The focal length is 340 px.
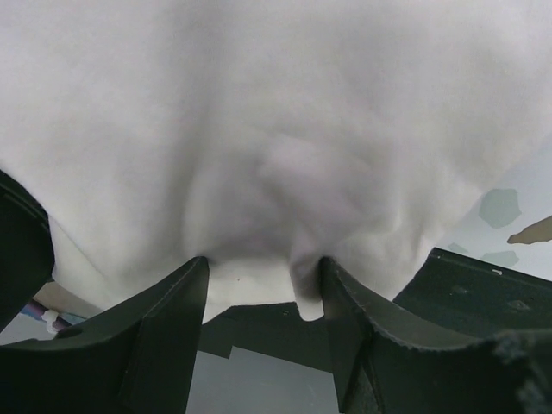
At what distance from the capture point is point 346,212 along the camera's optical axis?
0.12 m

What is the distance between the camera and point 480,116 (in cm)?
10.3

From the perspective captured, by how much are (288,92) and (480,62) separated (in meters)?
0.06

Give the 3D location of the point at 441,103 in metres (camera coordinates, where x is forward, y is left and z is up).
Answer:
(0.103, -0.049, 0.033)

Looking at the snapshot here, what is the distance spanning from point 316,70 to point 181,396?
112mm

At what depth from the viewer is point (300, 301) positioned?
151 mm

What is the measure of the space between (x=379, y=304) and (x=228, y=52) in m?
0.09

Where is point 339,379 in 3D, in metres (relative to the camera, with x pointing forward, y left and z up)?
(0.107, -0.019, -0.054)

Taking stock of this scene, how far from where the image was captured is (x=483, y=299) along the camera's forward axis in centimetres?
15.1

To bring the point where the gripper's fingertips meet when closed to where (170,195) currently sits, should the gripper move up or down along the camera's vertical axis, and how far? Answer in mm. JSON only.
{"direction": "up", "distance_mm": 30}

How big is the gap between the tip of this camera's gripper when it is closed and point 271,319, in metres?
0.05

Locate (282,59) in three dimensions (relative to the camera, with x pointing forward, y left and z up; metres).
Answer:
(0.101, 0.000, 0.045)

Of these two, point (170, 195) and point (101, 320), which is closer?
point (101, 320)

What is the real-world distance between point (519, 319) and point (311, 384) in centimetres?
12.8

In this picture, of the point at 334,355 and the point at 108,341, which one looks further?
the point at 334,355

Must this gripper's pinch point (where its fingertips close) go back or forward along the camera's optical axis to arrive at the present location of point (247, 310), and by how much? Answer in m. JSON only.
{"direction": "forward", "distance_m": 0.034}

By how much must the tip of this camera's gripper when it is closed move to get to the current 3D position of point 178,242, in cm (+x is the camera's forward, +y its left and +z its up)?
(0.4, 3.8, 0.9)

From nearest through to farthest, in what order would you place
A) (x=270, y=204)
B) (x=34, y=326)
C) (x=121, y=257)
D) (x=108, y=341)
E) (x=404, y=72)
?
(x=108, y=341) → (x=404, y=72) → (x=270, y=204) → (x=121, y=257) → (x=34, y=326)

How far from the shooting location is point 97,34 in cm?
10.4

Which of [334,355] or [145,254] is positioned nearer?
[334,355]

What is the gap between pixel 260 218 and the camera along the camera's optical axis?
0.424 ft

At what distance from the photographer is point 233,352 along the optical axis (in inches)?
8.29

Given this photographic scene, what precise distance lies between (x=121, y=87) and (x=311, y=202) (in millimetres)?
76

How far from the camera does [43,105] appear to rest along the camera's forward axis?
118 millimetres

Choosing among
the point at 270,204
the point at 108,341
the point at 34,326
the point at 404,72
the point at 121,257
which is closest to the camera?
the point at 108,341

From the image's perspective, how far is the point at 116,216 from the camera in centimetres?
14.1
